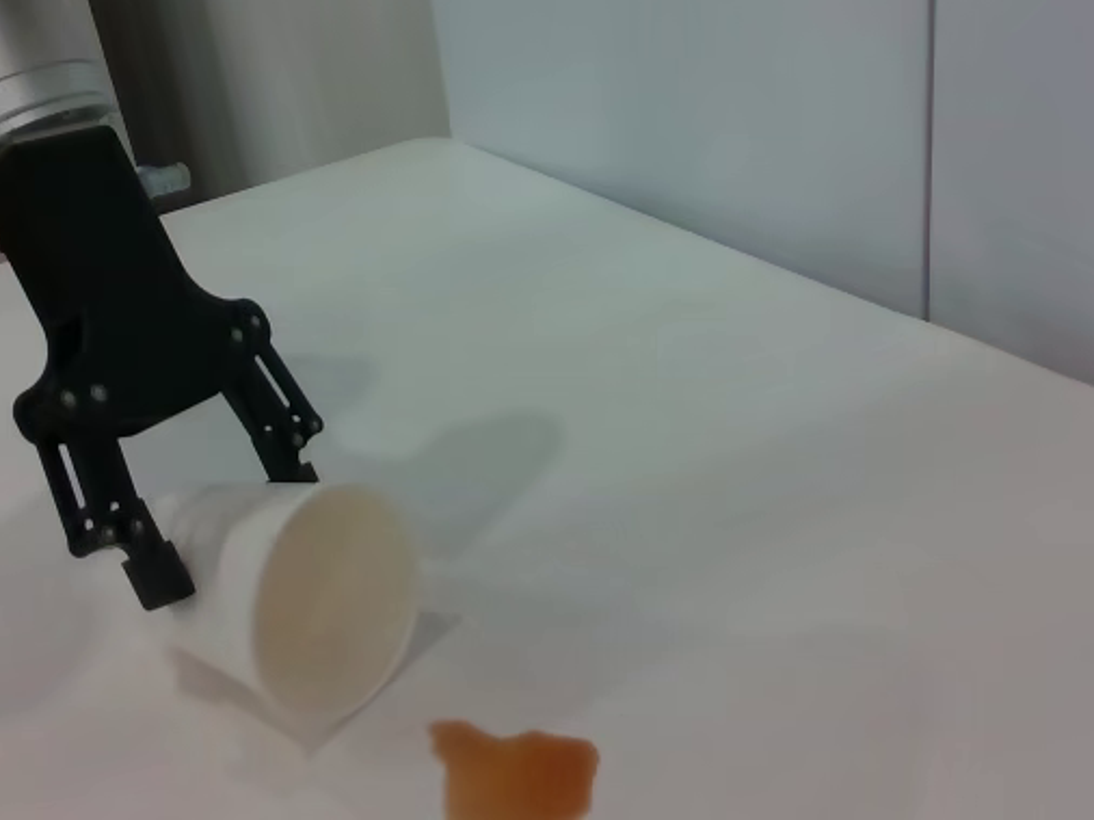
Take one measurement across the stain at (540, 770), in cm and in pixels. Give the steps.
Physical size ≈ 4.5 cm
Opposite edges: (444, 770), (595, 770)
Size in pixels = 595 − 444 = 151 px
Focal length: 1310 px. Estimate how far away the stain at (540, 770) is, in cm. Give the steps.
Depth = focal length × physical size / size in pixels = 1310 × 4.5 / 151 = 39.0 cm
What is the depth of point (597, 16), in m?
0.77
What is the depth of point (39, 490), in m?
0.57
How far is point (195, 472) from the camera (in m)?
0.56
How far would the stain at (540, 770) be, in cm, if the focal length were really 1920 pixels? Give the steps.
Depth = focal length × physical size / size in pixels = 1920 × 4.5 / 151 = 57.2 cm
